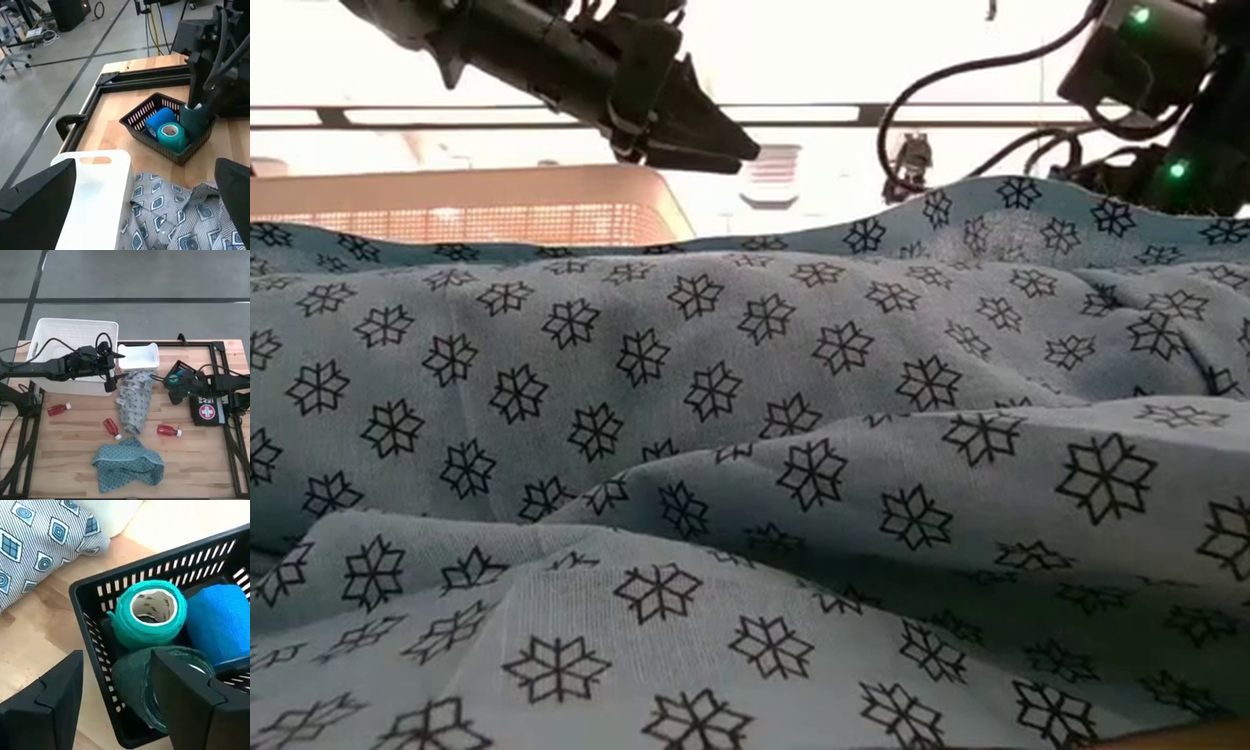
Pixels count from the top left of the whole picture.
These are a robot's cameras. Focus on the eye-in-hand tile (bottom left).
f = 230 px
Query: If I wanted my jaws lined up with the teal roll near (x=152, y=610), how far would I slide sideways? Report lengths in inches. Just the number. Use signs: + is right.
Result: +1.1
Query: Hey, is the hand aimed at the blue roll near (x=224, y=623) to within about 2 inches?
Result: no
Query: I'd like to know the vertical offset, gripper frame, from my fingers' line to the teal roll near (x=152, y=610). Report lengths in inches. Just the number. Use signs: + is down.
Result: -0.2
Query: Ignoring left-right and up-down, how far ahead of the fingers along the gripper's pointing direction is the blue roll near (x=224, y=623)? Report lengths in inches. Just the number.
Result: 2.0
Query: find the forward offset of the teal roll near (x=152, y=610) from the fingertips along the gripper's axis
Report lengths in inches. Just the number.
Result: 2.7
